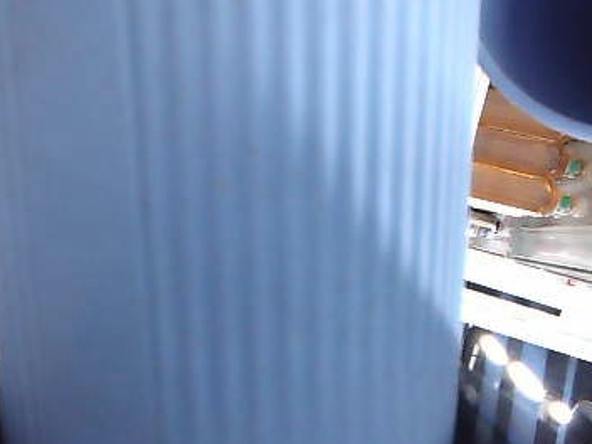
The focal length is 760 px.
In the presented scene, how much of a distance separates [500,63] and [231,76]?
0.363ft

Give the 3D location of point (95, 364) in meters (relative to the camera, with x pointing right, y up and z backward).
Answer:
(-0.022, -0.015, -0.082)

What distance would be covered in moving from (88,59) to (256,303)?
0.03 metres

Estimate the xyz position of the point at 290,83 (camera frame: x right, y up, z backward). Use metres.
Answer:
(-0.001, 0.014, -0.074)

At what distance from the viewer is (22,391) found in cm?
9.1

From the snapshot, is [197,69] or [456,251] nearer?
[197,69]

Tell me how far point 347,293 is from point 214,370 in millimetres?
16

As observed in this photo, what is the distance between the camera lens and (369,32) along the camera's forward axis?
0.251 feet

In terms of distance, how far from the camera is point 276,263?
7.9 centimetres

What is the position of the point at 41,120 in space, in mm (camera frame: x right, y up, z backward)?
(-26, 11, -77)

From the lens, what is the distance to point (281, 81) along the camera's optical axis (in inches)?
2.91

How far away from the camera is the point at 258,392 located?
0.268 ft

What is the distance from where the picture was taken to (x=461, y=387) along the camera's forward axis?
0.379 ft

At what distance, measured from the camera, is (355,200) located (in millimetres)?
80

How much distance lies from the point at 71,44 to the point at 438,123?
4.0 cm

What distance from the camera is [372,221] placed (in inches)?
3.24

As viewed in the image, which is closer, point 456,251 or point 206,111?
point 206,111

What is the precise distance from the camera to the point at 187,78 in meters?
0.07

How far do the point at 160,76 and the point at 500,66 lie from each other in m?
0.11
